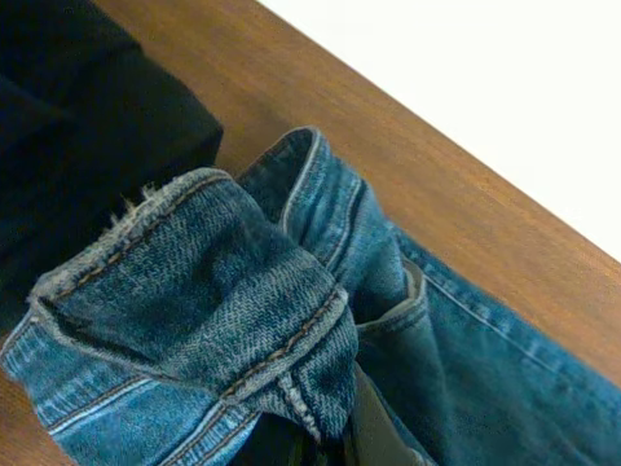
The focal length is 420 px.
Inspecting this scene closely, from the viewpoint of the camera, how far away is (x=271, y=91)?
0.33 meters

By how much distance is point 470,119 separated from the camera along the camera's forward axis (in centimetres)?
37.1

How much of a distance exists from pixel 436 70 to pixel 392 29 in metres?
0.05

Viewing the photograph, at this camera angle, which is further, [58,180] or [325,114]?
[325,114]

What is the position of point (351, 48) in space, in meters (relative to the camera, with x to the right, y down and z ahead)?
(0.036, -0.162, 0.367)

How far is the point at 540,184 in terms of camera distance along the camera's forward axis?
380 mm

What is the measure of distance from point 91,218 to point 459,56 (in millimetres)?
303

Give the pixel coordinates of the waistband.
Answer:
(212,311)

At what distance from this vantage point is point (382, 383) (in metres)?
0.28

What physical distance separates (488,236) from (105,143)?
11.38 inches

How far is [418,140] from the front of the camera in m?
0.36

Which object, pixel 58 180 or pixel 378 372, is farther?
pixel 378 372

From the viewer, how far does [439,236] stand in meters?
0.33

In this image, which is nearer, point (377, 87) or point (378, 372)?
point (378, 372)

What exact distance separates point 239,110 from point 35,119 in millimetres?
176

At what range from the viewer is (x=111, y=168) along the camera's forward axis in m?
0.20

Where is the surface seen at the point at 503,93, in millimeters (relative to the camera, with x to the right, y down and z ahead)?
(165, -118, 347)

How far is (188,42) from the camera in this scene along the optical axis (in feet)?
1.08
